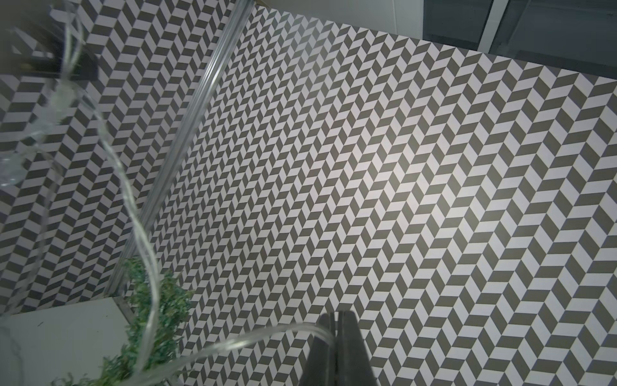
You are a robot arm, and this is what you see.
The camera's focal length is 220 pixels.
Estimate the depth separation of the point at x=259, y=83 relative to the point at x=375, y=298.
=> approx. 7.5 inches
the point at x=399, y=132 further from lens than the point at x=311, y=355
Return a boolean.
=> true
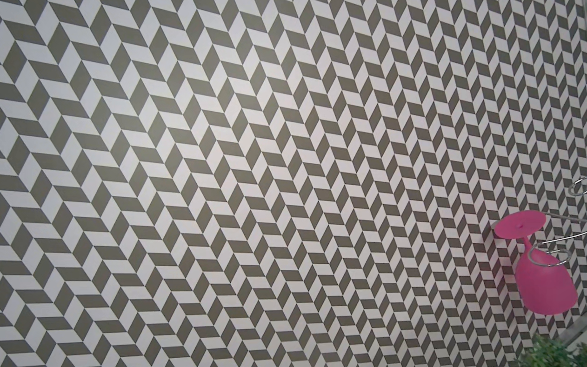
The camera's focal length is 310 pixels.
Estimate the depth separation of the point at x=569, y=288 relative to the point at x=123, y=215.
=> approx. 7.4 inches
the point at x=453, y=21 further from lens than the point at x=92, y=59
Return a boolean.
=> true
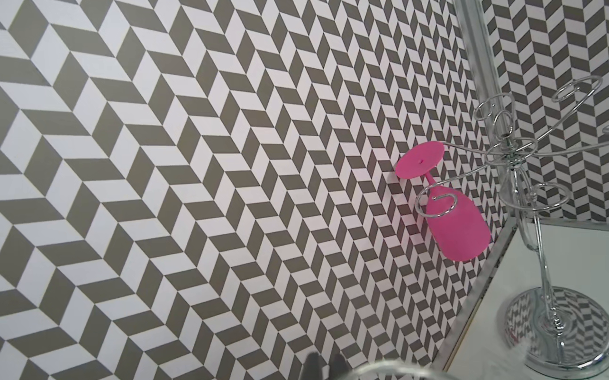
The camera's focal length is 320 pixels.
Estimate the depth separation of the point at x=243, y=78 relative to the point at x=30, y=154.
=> approx. 3.7 inches
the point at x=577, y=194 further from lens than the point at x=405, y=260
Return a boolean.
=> true
